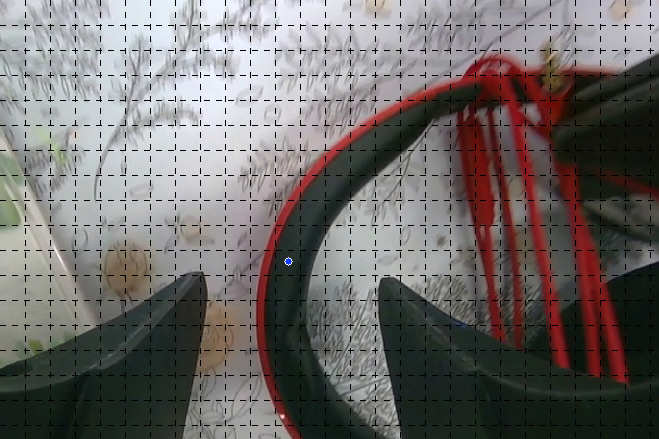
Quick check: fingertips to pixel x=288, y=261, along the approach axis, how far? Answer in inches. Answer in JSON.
{"value_in": 0.3}
